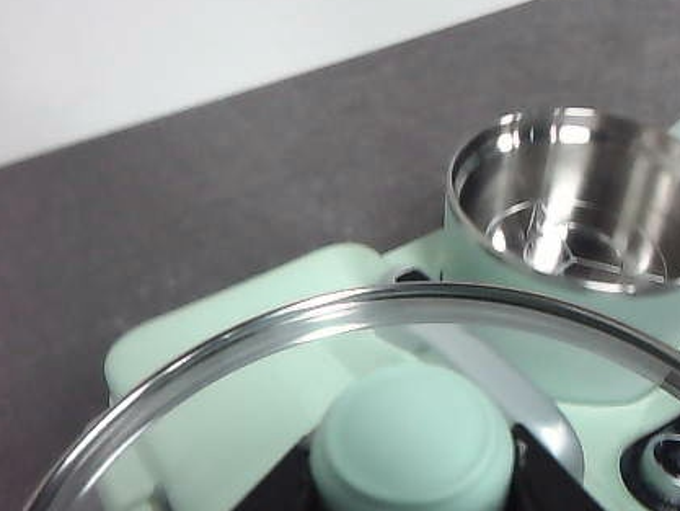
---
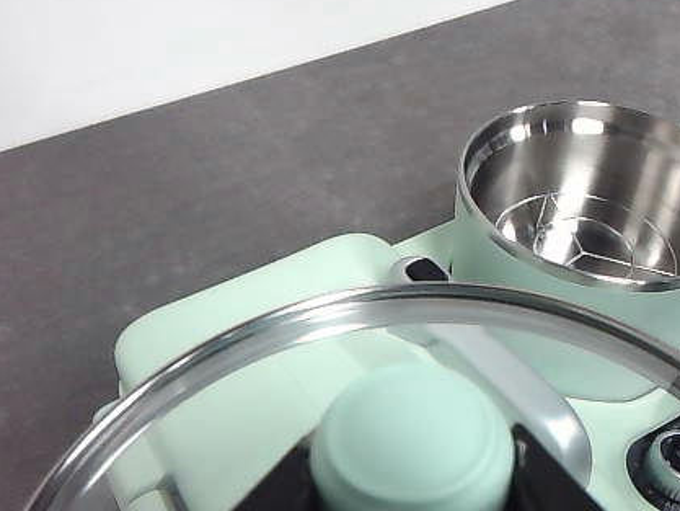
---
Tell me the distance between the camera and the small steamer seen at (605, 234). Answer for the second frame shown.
~444 millimeters
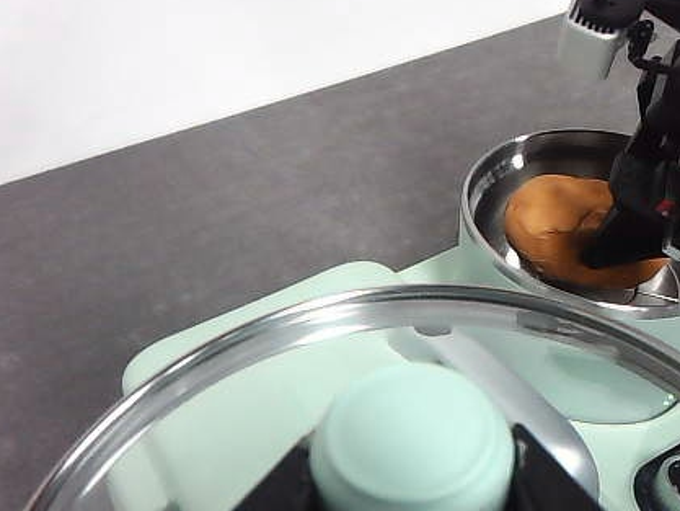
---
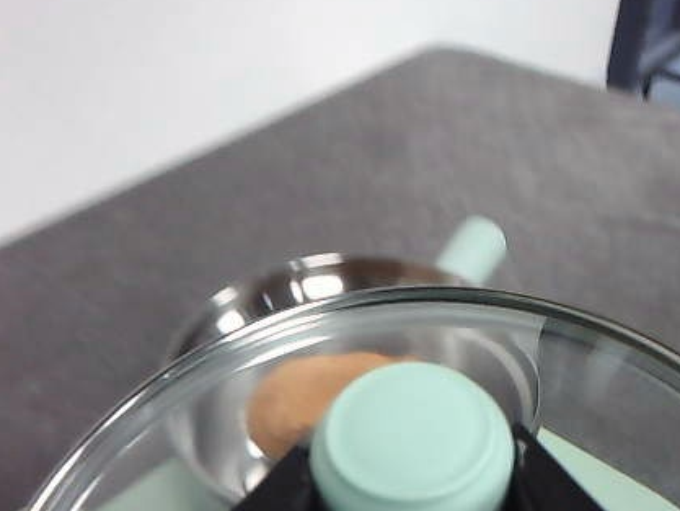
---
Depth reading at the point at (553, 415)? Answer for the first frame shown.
~310 millimeters
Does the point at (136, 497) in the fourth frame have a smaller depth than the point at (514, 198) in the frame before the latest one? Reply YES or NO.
YES
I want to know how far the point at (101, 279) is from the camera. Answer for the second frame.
~546 millimeters
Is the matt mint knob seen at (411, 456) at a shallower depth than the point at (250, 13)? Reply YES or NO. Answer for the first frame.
YES
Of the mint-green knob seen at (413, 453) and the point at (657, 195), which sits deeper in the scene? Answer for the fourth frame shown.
The point at (657, 195)
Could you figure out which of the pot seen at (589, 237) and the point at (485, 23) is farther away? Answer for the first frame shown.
The point at (485, 23)
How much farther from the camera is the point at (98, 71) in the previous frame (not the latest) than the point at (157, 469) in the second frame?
300 millimeters
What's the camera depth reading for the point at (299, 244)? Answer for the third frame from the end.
~567 millimeters
